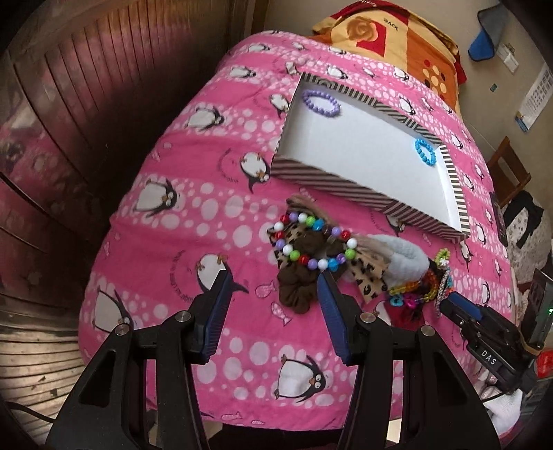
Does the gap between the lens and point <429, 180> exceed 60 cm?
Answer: Nope
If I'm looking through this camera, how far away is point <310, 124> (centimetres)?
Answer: Estimated at 28.7 cm.
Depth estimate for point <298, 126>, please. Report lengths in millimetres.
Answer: I'd say 280 mm.
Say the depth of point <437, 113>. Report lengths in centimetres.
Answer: Maybe 41.0 cm.
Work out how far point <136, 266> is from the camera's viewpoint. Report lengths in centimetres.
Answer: Close to 17.3 cm.
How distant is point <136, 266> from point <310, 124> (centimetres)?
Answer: Best guess: 29.0 cm.
